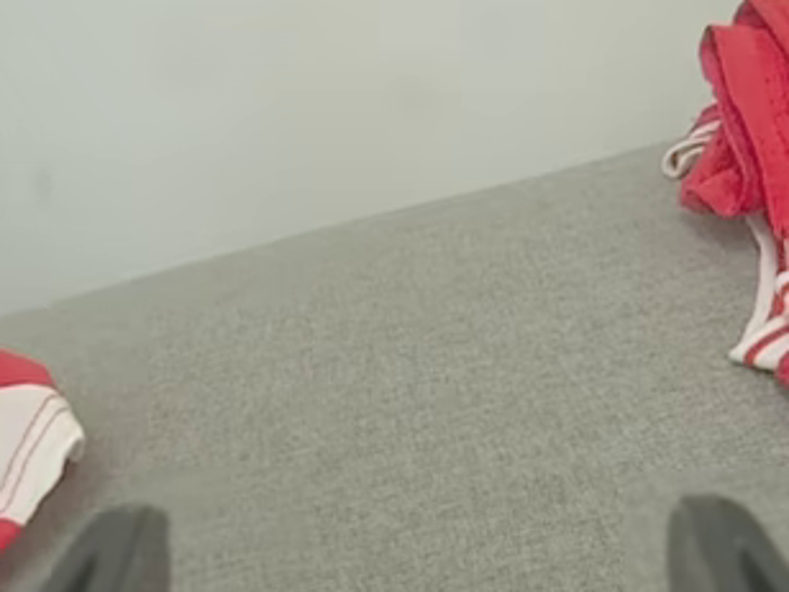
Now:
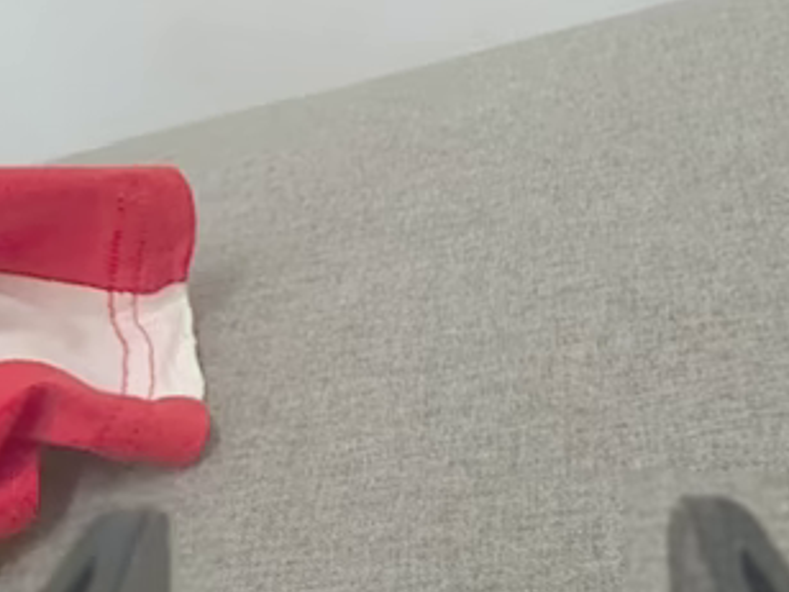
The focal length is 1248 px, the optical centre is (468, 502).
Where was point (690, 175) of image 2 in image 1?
[221, 425]
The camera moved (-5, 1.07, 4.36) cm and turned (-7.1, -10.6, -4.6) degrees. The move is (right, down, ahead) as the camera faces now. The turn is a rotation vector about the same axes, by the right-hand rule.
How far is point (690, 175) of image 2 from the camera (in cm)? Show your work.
Same point in image 1: (221, 425)
Lens distortion: small
Corrected for the turn = (221, 425) rotated by (7.1, 10.6, 4.6) degrees = (466, 260)
Shift in x = 466 - 690 = -224 px
Pixels from centre = 466 - 468 = -2 px
Depth = (focal length × move right - pixels from centre × move ahead) / shift = (1248 × (-5) - (-2) × 4.36) / (-224) = (-6240 - (-8.72)) / (-224) = -6231.28 / (-224) = 27.8 cm
